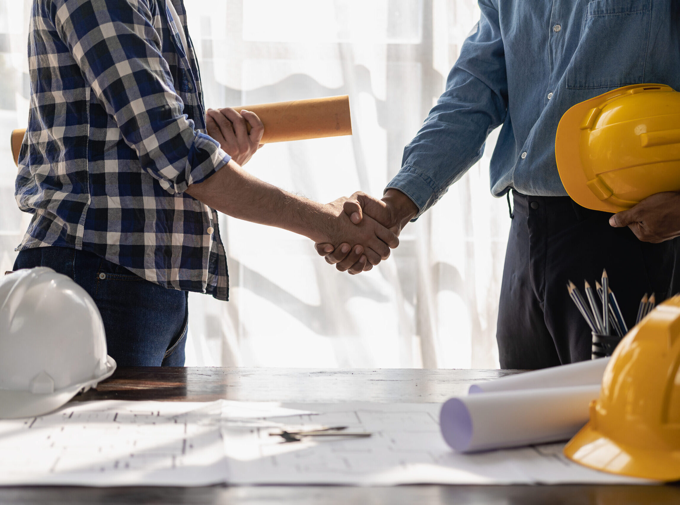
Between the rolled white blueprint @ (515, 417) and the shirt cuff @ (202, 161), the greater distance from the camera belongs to the shirt cuff.
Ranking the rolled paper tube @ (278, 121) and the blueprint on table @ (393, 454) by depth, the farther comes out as the rolled paper tube.
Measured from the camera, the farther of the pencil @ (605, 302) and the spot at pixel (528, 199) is the spot at pixel (528, 199).
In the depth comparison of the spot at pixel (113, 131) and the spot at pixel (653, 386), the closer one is the spot at pixel (653, 386).
